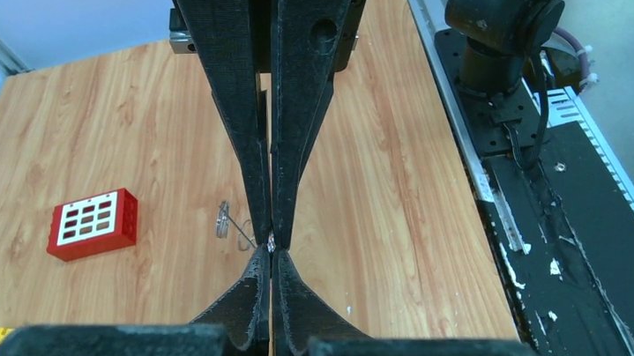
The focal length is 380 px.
max dimension of the red block seen at (93,226) (millimeters): 104
the red block seen at (93,226) - width (millimeters): 69
the red block seen at (93,226) observed depth (millimeters): 436
